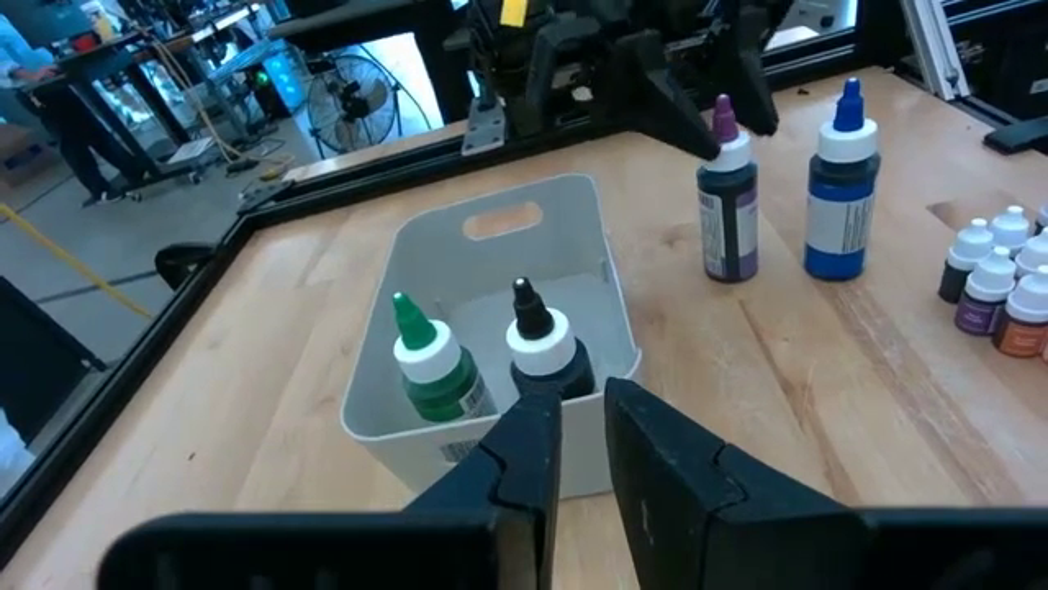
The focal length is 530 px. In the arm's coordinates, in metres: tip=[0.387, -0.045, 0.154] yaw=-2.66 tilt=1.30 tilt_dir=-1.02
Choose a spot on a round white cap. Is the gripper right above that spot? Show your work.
Round white cap: at (428, 363)
Going straight down, the gripper lands: below the image
Error right in the image ~ -0.070 m
Error up in the image ~ 0.090 m
Image right, in the arm's axes = (cos(yaw), sin(yaw)) = (cos(-2.66), sin(-2.66)) = (-0.886, -0.463)
Image up, in the arm's axes = (-sin(yaw), cos(yaw)) = (0.463, -0.886)
Move = error right * image right + error up * image up = -0.070 * (-0.886, -0.463) + 0.090 * (0.463, -0.886) = (0.104, -0.047) m
Target = tip + move = (0.387, -0.045) + (0.104, -0.047) = (0.491, -0.092) m
Distance to move = sqrt(0.104**2 + (-0.047)**2) = 0.114 m
Lined up (within 0.02 m)? 0.114 >= 0.02, so no
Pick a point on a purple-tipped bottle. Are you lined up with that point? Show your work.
Purple-tipped bottle: at (729, 172)
Going straight down, the gripper lands: below the image
Error right in the image ~ 0.092 m
Error up in the image ~ 0.213 m
Image right, in the arm's axes = (cos(yaw), sin(yaw)) = (cos(-2.66), sin(-2.66)) = (-0.886, -0.463)
Image up, in the arm's axes = (-sin(yaw), cos(yaw)) = (0.463, -0.886)
Move = error right * image right + error up * image up = 0.092 * (-0.886, -0.463) + 0.213 * (0.463, -0.886) = (0.017, -0.231) m
Target = tip + move = (0.387, -0.045) + (0.017, -0.231) = (0.404, -0.276) m
Distance to move = sqrt(0.017**2 + (-0.231)**2) = 0.232 m
Lined up (within 0.02 m)? 0.232 >= 0.02, so no
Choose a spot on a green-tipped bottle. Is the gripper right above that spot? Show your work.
Green-tipped bottle: at (449, 395)
Going straight down, the gripper lands: below the image
Error right in the image ~ -0.067 m
Error up in the image ~ 0.088 m
Image right, in the arm's axes = (cos(yaw), sin(yaw)) = (cos(-2.66), sin(-2.66)) = (-0.886, -0.463)
Image up, in the arm's axes = (-sin(yaw), cos(yaw)) = (0.463, -0.886)
Move = error right * image right + error up * image up = -0.067 * (-0.886, -0.463) + 0.088 * (0.463, -0.886) = (0.100, -0.047) m
Target = tip + move = (0.387, -0.045) + (0.100, -0.047) = (0.487, -0.092) m
Distance to move = sqrt(0.100**2 + (-0.047)**2) = 0.110 m
Lined up (within 0.02 m)? 0.110 >= 0.02, so no
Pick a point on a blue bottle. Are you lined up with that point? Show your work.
Blue bottle: at (845, 163)
Going straight down, the gripper lands: below the image
Error right in the image ~ 0.146 m
Error up in the image ~ 0.192 m
Image right, in the arm's axes = (cos(yaw), sin(yaw)) = (cos(-2.66), sin(-2.66)) = (-0.886, -0.463)
Image up, in the arm's axes = (-sin(yaw), cos(yaw)) = (0.463, -0.886)
Move = error right * image right + error up * image up = 0.146 * (-0.886, -0.463) + 0.192 * (0.463, -0.886) = (-0.040, -0.238) m
Target = tip + move = (0.387, -0.045) + (-0.040, -0.238) = (0.347, -0.283) m
Distance to move = sqrt((-0.040)**2 + (-0.238)**2) = 0.241 m
Lined up (within 0.02 m)? 0.241 >= 0.02, so no
